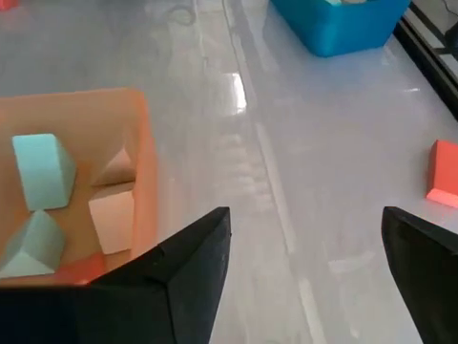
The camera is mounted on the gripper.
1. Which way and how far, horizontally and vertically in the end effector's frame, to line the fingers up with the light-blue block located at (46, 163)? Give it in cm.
left by 18.4 cm / down by 2.1 cm
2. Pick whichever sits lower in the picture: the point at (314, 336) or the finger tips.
the point at (314, 336)
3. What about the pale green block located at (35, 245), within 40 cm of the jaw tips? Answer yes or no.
yes
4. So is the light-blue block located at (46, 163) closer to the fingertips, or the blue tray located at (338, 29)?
the light-blue block
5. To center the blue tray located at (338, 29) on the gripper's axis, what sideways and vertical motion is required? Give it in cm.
right by 6.2 cm / up by 8.4 cm
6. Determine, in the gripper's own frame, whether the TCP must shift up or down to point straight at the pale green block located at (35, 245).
down
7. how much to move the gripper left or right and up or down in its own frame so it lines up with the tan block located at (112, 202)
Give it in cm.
left by 12.5 cm / down by 4.1 cm
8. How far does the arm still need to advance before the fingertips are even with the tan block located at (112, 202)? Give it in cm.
around 10.0 cm
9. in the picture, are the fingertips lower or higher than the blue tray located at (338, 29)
lower
